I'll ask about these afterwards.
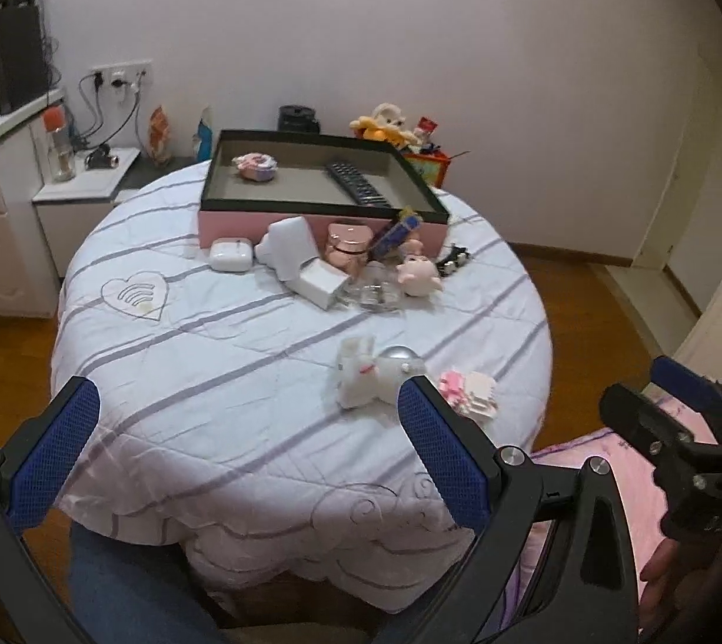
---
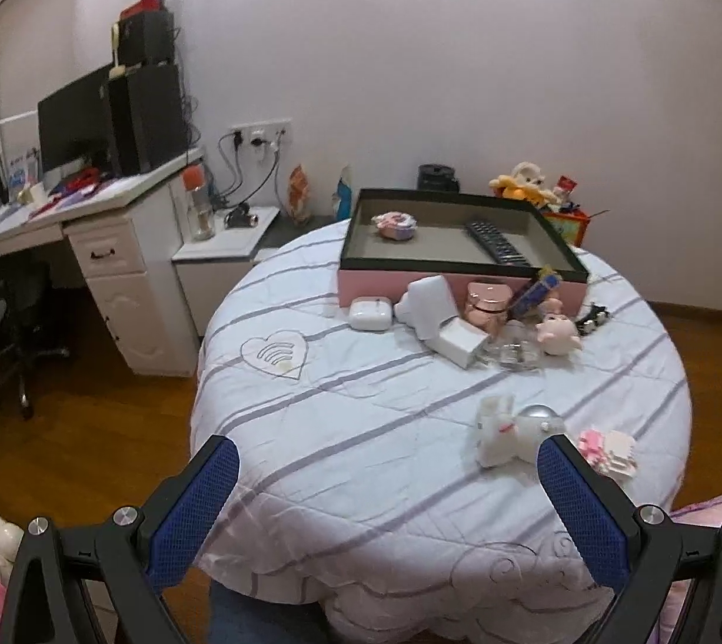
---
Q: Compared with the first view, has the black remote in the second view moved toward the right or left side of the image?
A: Right.
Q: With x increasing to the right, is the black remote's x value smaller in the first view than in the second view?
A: Yes.
